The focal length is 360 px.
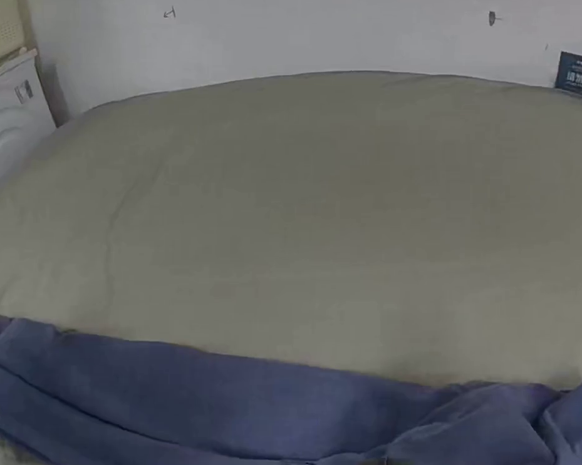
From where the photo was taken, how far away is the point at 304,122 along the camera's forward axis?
630mm

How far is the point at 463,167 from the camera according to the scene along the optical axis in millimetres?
434

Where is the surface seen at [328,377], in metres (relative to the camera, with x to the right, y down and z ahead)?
(0.023, 0.099, 0.228)

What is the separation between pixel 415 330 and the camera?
0.829ft

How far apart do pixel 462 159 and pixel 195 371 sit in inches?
16.57

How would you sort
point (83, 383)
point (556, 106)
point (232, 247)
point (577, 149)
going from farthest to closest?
point (556, 106) > point (577, 149) > point (232, 247) > point (83, 383)

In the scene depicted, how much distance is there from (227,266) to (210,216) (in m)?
0.101

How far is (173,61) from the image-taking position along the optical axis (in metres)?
1.153

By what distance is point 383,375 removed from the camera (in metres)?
0.229

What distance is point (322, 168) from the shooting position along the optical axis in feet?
1.559

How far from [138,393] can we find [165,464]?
6.1 centimetres

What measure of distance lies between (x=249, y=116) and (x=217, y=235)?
388 millimetres

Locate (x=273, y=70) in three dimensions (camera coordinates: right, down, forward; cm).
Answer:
(-7.9, -51.5, 108.9)

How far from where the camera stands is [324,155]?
1.660 feet

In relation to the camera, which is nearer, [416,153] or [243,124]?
[416,153]

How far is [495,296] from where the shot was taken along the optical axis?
262mm

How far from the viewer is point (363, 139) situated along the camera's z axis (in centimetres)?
53.6

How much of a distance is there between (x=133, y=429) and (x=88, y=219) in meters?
0.376

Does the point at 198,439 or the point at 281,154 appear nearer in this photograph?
the point at 198,439

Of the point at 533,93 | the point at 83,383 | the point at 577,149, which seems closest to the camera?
the point at 83,383

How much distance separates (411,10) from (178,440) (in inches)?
42.66

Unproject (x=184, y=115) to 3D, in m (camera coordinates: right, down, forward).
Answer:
(-0.260, -0.280, 0.820)

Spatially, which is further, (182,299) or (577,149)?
(577,149)
